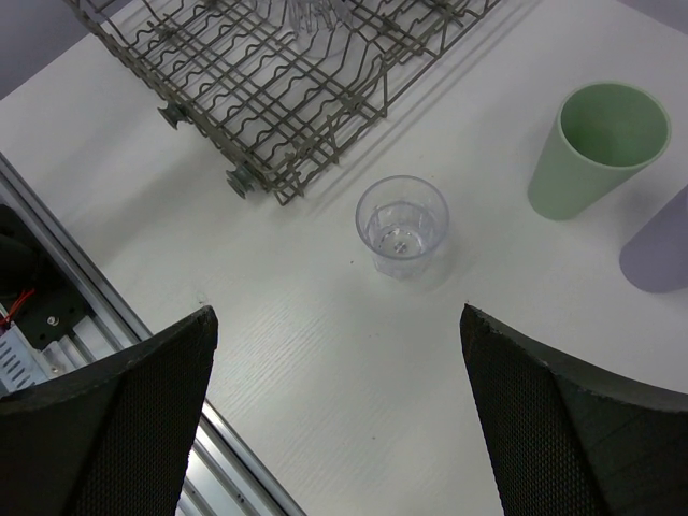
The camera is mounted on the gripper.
<question>Moving the green cup which way, right or left, would make it more off-centre in the picture?</question>
<answer>right</answer>
<question>If this photo were rotated 180 degrees, would the green cup end up left of centre?</question>
<answer>yes</answer>
